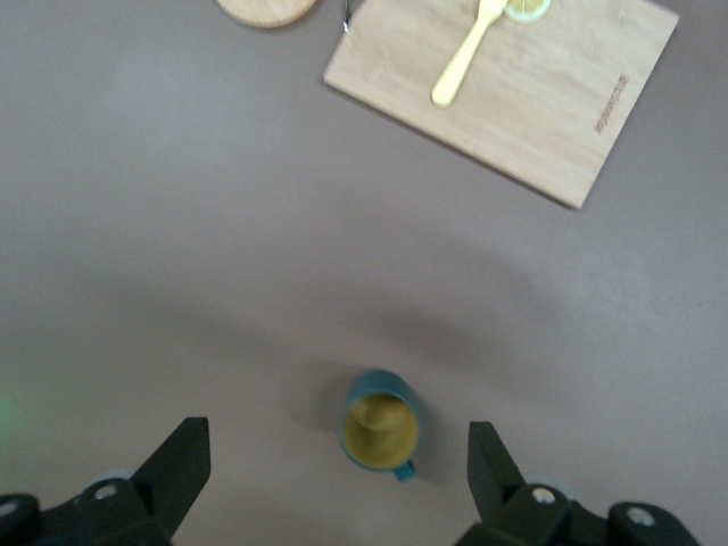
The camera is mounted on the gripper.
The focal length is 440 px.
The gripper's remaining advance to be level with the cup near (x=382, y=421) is 35.1 cm.
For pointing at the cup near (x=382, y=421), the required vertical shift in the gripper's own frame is down.
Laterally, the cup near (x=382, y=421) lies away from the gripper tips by 2.8 cm right.
